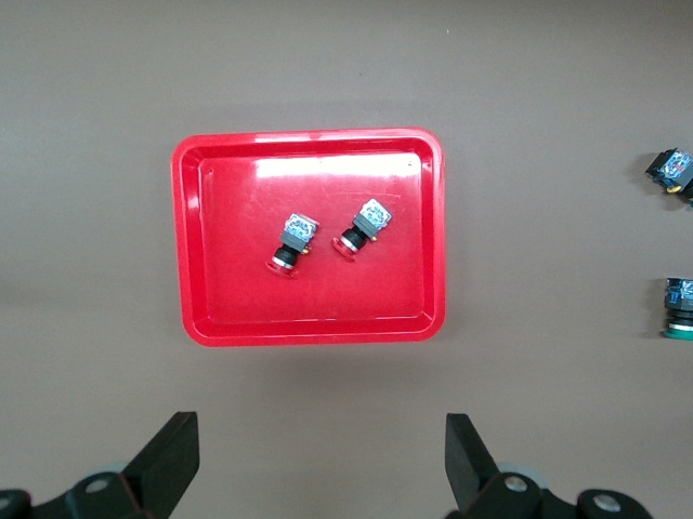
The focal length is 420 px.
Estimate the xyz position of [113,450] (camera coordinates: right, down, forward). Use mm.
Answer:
(-331, 260, 581)

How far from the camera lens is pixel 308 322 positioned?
0.555 meters

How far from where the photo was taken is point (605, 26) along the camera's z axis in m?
0.512

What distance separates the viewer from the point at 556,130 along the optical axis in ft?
1.729

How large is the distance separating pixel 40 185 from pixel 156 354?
0.871 feet

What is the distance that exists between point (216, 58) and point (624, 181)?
541 mm

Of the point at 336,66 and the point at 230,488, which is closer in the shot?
the point at 336,66

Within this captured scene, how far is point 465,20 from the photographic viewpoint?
20.19 inches

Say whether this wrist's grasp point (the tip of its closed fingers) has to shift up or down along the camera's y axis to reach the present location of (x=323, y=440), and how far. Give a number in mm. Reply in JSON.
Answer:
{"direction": "down", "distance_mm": 181}

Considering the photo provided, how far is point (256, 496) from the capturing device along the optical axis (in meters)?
0.587

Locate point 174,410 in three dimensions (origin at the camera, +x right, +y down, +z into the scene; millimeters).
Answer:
(-241, 201, 574)

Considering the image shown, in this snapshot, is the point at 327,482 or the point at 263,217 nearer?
the point at 263,217

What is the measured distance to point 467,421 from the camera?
0.471 ft

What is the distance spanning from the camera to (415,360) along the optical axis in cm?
56.3

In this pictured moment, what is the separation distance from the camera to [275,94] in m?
0.525

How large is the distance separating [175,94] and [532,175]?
1.521 feet

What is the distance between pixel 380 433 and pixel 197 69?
1.748 feet

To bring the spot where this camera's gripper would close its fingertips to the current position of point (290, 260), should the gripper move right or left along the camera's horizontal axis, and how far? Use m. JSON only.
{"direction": "left", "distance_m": 0.063}

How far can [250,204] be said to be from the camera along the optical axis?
541 millimetres

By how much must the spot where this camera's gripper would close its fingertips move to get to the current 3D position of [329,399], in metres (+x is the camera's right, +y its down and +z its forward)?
(-0.017, 0.122, 0.405)

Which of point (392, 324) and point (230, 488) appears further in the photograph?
point (230, 488)

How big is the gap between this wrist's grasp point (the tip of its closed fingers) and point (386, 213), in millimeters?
376

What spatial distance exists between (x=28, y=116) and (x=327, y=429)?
564 mm

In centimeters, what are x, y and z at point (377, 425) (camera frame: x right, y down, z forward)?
(3.8, 22.1, 57.3)

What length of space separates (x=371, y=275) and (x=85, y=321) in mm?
391
